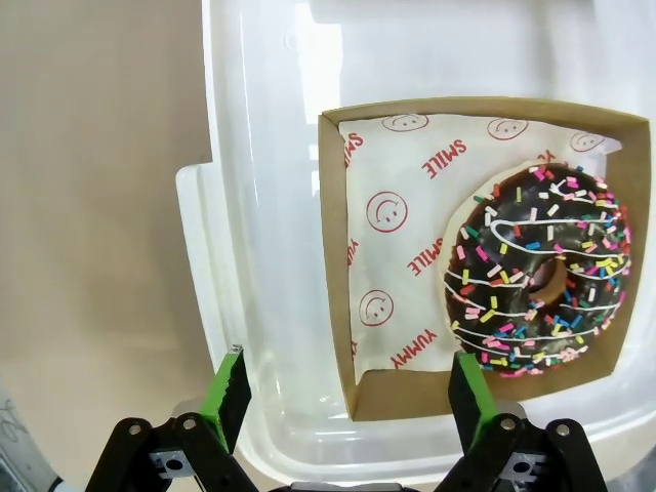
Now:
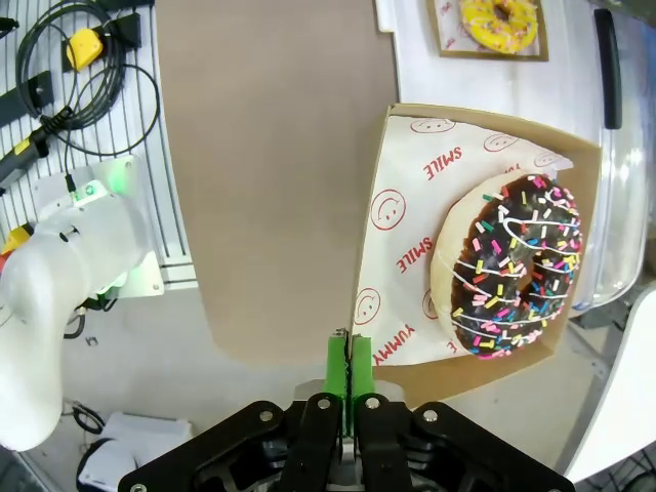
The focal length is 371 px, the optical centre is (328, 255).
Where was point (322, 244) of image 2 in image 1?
[127, 392]
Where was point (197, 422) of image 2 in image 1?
hidden
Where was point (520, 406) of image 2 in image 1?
hidden
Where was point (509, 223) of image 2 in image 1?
moved
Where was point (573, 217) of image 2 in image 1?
moved
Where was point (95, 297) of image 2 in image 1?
out of view
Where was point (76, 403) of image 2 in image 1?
hidden
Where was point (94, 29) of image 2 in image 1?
out of view
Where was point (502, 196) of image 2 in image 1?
moved
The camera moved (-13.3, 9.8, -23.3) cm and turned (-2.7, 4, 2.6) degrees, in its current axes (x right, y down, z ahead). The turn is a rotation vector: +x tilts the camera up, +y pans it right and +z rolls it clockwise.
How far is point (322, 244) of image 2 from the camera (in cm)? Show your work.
Match in image 1: (127, 392)
Lens distortion: too large to triangulate
Estimated depth: about 43.2 cm
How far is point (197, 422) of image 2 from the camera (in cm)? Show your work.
Match in image 1: hidden, so can't triangulate
Estimated depth: about 170.0 cm
